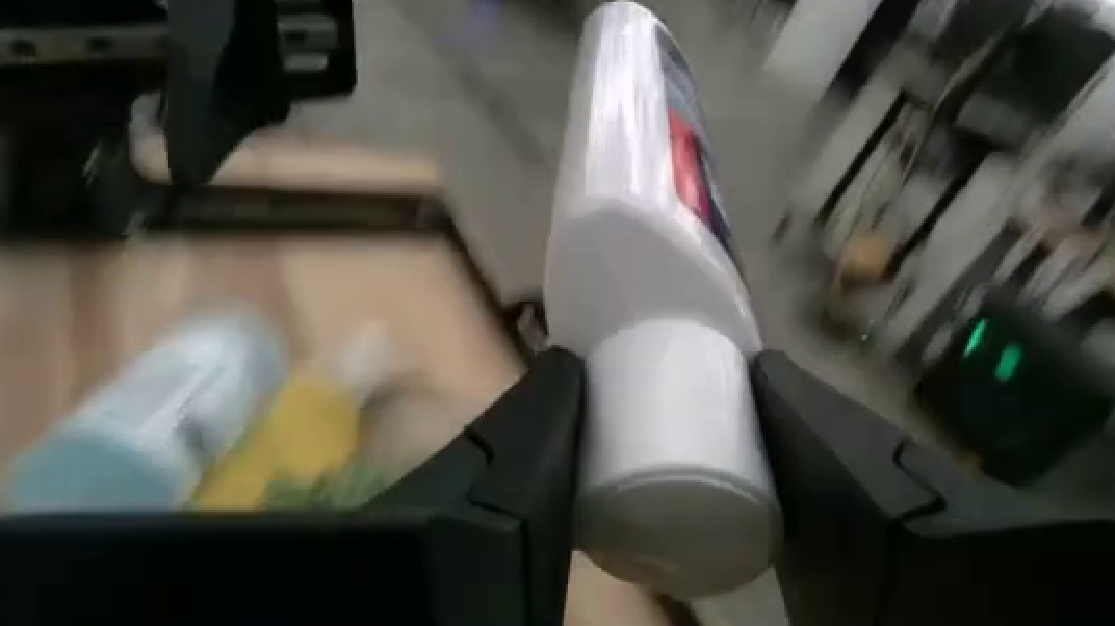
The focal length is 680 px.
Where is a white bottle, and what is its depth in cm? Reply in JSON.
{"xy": [650, 313], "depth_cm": 10.0}
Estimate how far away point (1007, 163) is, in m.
2.92
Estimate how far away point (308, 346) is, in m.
0.59
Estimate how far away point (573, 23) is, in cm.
516.8
